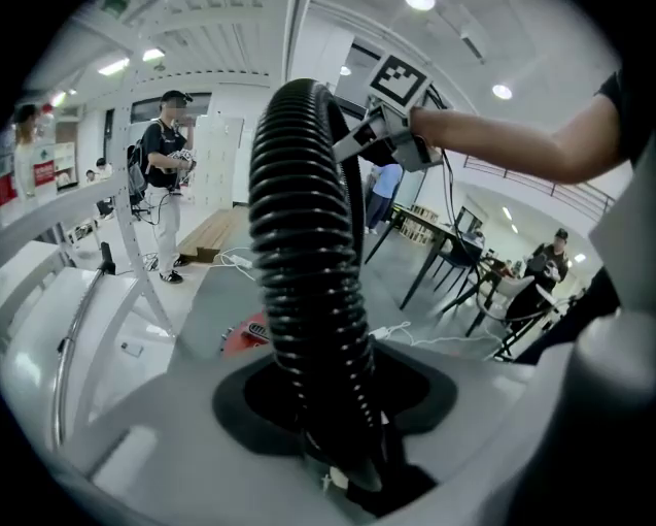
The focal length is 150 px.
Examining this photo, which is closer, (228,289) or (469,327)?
(228,289)

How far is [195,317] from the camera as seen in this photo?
70.3cm

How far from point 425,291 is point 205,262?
257.0 cm

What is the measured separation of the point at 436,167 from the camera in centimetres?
376.0

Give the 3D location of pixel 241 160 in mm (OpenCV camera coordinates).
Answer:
(-1674, -1960, 2435)

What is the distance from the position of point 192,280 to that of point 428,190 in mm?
5973

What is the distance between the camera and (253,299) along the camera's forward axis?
3.130 ft

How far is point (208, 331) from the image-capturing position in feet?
2.206

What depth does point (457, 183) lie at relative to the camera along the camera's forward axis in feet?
13.761

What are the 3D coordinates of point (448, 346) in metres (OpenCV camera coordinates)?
(0.972, 0.681, 0.970)

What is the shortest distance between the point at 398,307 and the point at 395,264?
36.90 inches

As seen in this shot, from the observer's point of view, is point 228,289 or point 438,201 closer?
point 228,289

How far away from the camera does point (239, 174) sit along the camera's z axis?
8.399 ft

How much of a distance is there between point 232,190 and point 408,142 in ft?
11.438

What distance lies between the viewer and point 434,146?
170 mm

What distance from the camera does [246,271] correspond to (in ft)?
3.778

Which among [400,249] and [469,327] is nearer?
[469,327]
